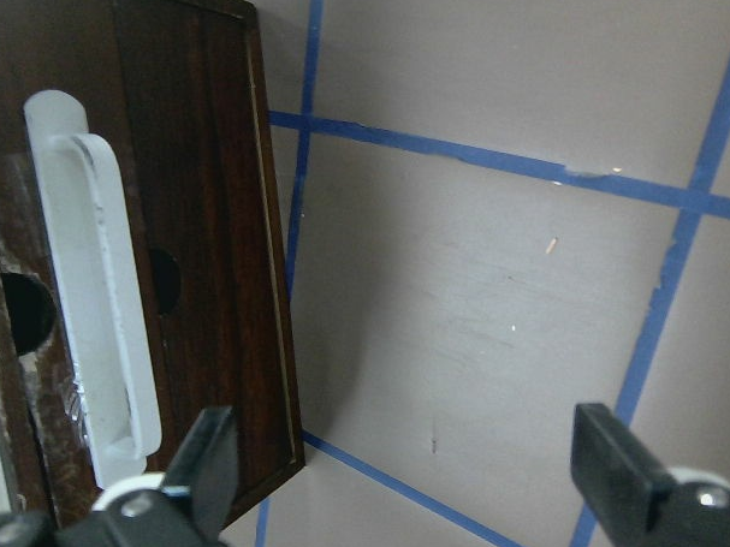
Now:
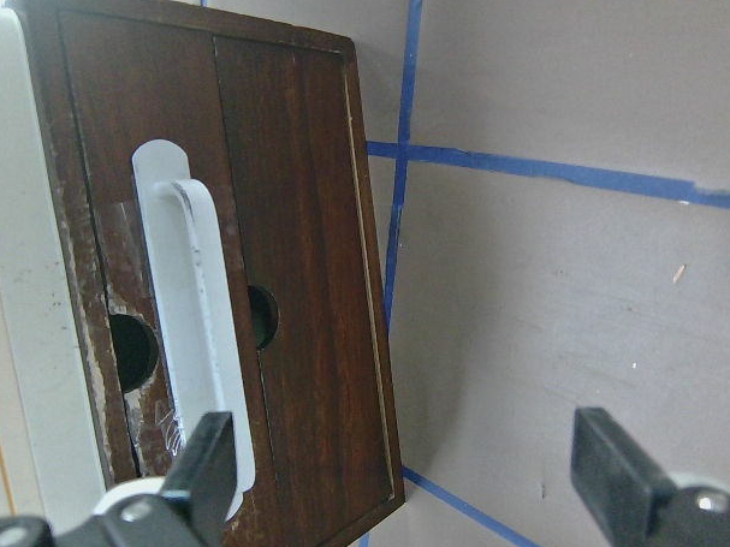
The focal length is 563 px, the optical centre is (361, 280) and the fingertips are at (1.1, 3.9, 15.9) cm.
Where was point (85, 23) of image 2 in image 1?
out of view
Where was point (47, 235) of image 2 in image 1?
out of view
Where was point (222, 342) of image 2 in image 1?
[127, 303]
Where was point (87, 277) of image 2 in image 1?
out of view
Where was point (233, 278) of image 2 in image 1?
[136, 240]
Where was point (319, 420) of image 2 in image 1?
[222, 386]
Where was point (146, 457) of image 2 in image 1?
[44, 422]
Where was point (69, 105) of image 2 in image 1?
out of view
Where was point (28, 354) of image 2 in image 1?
out of view
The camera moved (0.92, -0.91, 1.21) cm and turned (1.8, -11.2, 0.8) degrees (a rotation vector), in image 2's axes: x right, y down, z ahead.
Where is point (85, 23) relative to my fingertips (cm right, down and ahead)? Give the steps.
In image 1: out of view, so can't triangulate
Estimated depth ≈ 25.5 cm
Right of the camera = (x - centre x) · depth / focal length = (85 - 361) · 25.5 / 563 = -12.5 cm
Down from the camera = (y - centre y) · depth / focal length = (23 - 280) · 25.5 / 563 = -11.6 cm
From the fingertips = (right, down, depth) - fingertips = (-12.5, -11.6, 25.5) - (1.1, 3.9, 15.9) = (-13.6, -15.5, 9.6) cm
Between the fingers? no
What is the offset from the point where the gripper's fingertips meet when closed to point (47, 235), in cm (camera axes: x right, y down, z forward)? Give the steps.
In image 1: out of view, so can't triangulate
Estimated depth ≈ 24.9 cm
Right of the camera = (x - centre x) · depth / focal length = (47 - 361) · 24.9 / 563 = -13.9 cm
Down from the camera = (y - centre y) · depth / focal length = (235 - 280) · 24.9 / 563 = -2.0 cm
From the fingertips = (right, down, depth) - fingertips = (-13.9, -2.0, 24.9) - (1.1, 3.9, 15.9) = (-15.0, -5.9, 9.0) cm
Between the fingers? no
